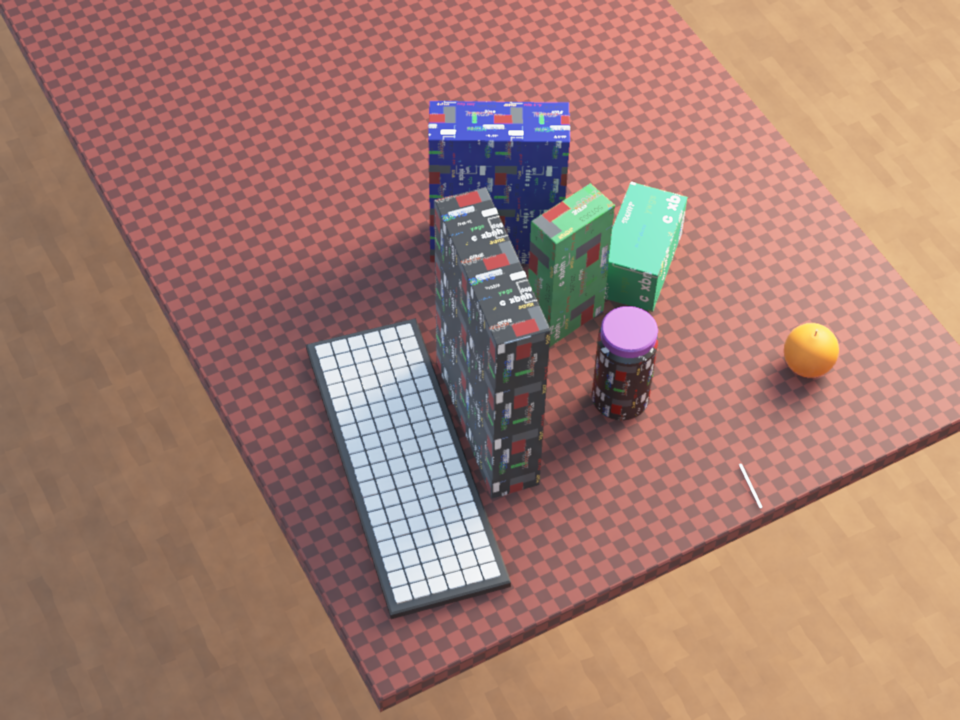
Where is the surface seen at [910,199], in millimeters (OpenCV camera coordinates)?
(765, -285, 3223)

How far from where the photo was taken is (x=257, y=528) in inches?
110.93

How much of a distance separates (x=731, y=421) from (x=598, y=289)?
0.695ft

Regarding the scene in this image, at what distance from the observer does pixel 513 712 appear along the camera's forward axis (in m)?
2.644

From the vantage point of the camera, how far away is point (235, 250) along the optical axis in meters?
2.151

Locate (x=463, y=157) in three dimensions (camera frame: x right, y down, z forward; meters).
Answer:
(-0.018, -0.222, 1.992)

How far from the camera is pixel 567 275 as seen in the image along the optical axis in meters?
1.985

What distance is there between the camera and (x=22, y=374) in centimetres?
298.1

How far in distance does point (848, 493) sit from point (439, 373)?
1048 millimetres

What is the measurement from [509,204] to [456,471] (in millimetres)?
318

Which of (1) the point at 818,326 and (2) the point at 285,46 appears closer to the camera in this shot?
(1) the point at 818,326

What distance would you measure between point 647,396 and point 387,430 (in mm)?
288

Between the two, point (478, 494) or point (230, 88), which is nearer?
point (478, 494)

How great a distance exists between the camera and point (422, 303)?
2109 millimetres

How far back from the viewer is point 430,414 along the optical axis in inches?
78.69

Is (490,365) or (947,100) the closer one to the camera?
(490,365)

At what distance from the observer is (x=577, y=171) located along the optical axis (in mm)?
2230
